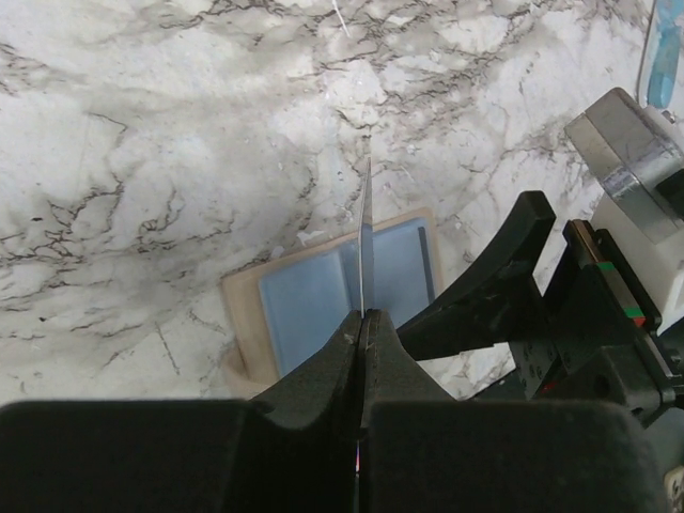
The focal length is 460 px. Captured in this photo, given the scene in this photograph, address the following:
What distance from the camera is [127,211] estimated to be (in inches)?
9.11

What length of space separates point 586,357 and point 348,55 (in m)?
0.22

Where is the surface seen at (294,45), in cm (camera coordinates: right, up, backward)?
(-2.6, 11.9, -26.5)

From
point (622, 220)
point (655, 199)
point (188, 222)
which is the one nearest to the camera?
point (655, 199)

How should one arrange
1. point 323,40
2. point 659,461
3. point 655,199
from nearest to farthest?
point 655,199 → point 323,40 → point 659,461

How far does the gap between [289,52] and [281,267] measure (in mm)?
121

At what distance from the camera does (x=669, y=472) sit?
0.68 meters

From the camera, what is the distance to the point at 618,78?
45.6cm

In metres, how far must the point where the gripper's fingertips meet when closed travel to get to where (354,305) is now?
0.15

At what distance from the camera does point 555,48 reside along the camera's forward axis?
392 mm

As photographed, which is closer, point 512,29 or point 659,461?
point 512,29

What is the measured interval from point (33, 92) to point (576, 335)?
0.25 m

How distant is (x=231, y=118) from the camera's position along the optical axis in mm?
252

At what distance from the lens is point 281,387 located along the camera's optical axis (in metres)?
0.09

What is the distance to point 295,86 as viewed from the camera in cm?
26.8

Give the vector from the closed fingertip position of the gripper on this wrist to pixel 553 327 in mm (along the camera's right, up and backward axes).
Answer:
(90, -13, -57)

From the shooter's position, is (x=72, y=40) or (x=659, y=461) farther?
(x=659, y=461)

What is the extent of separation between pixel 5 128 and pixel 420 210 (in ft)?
0.76

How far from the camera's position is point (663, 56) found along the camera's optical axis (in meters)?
0.48

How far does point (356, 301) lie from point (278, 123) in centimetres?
11.9

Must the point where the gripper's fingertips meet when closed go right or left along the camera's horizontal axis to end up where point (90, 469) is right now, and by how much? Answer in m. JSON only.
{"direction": "left", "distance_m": 0.024}

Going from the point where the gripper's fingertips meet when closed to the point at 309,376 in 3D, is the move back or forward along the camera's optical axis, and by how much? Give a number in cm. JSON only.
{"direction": "back", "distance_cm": 5.9}

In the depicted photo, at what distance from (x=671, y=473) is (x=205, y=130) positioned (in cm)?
83.6

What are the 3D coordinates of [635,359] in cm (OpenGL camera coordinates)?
(9.9, -3.5, -14.5)

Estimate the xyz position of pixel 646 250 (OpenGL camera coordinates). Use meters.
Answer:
(0.111, 0.002, -0.159)

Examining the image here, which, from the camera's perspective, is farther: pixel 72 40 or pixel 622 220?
pixel 72 40

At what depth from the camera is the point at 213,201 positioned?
25.2 centimetres
